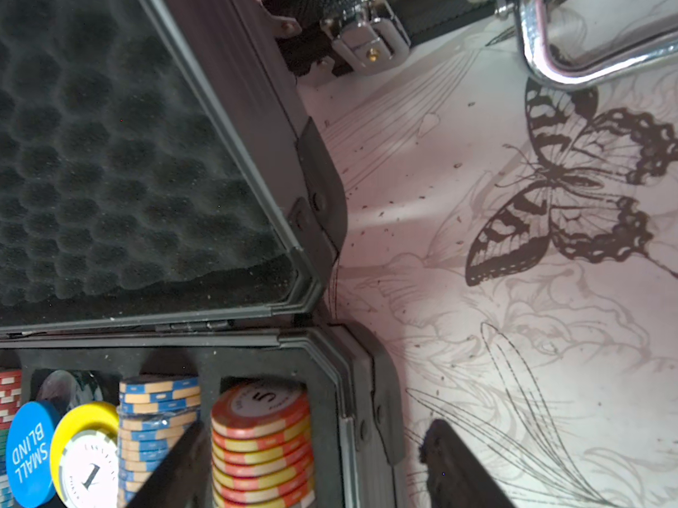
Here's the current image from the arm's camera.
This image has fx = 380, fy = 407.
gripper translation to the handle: right by 0.09 meters, then up by 0.07 meters, then forward by 0.08 meters
